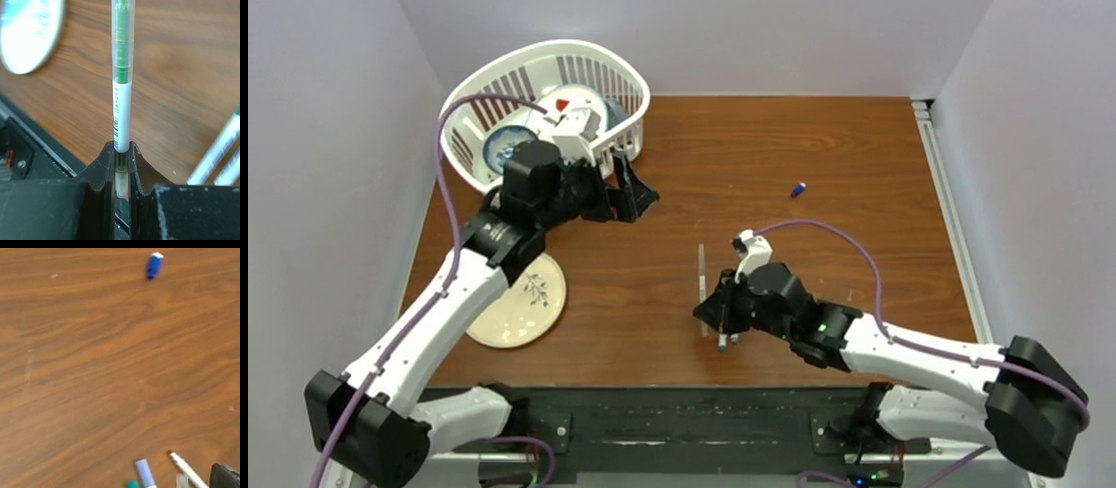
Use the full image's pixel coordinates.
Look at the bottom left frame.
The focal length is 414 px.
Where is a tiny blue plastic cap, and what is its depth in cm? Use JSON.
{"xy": [154, 265], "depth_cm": 53.5}
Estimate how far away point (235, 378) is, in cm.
56.6
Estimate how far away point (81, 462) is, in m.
0.427
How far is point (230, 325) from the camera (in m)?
0.589
